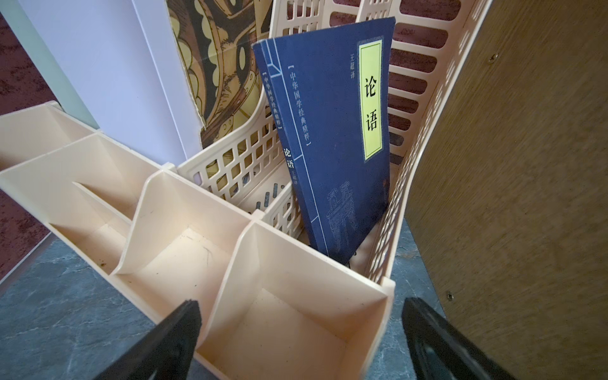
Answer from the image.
Question: Quick sanity check: is the dark blue book located at (338, 131) closer than 9.5 centimetres to the end effector tips?
Answer: no

